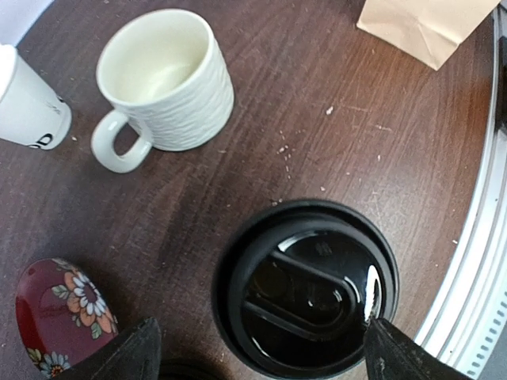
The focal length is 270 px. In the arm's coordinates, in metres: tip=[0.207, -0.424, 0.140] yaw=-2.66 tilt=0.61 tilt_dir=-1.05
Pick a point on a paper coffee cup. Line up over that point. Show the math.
Paper coffee cup: pixel (305, 296)
Going straight down, the gripper lands at: (264, 322)
Error right in the picture ≈ 0.018 m
Error up in the picture ≈ 0.012 m
Picture right, in the arm's axes = (cos(yaw), sin(yaw)) = (cos(-2.66), sin(-2.66)) = (-0.886, -0.463)
Picture up, in the arm's axes = (-sin(yaw), cos(yaw)) = (0.463, -0.886)
Move = error right × picture right + error up × picture up = 0.018 × (-0.886, -0.463) + 0.012 × (0.463, -0.886) = (-0.010, -0.019) m
Goal = tip + move = (0.207, -0.424) + (-0.010, -0.019) = (0.197, -0.443) m
Distance to move = √((-0.010)² + (-0.019)²) = 0.021 m
Lined up to begin with (within 0.02 m)? 0.021 ≥ 0.02, so no
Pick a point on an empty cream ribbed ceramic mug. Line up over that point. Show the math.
Empty cream ribbed ceramic mug: pixel (167, 79)
Going straight down, the gripper lands at: (264, 322)
Error right in the picture ≈ -0.098 m
Error up in the picture ≈ 0.191 m
Picture right, in the arm's axes = (cos(yaw), sin(yaw)) = (cos(-2.66), sin(-2.66)) = (-0.886, -0.463)
Picture up, in the arm's axes = (-sin(yaw), cos(yaw)) = (0.463, -0.886)
Move = error right × picture right + error up × picture up = -0.098 × (-0.886, -0.463) + 0.191 × (0.463, -0.886) = (0.175, -0.124) m
Goal = tip + move = (0.207, -0.424) + (0.175, -0.124) = (0.382, -0.548) m
Distance to move = √(0.175² + (-0.124)²) = 0.214 m
Lined up to begin with (within 0.02 m)? 0.214 ≥ 0.02, so no
